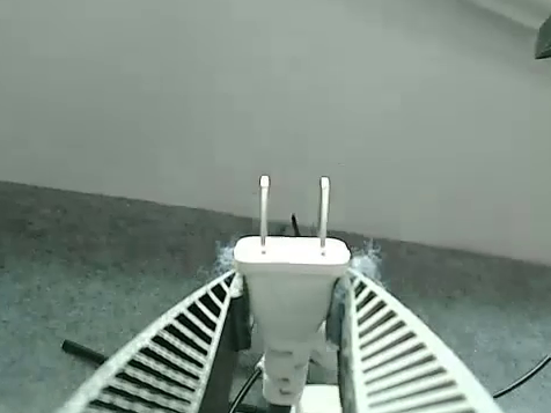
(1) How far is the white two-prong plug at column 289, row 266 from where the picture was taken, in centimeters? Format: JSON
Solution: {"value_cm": 12.2}
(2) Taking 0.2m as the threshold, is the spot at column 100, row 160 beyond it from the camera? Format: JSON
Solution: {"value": true}
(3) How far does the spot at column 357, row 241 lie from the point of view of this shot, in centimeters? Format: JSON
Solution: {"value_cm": 50.9}
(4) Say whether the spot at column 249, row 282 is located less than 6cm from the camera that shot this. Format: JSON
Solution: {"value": false}
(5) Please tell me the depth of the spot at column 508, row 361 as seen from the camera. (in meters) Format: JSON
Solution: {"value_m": 0.420}
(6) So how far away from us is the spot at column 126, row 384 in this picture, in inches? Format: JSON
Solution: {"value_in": 3.5}
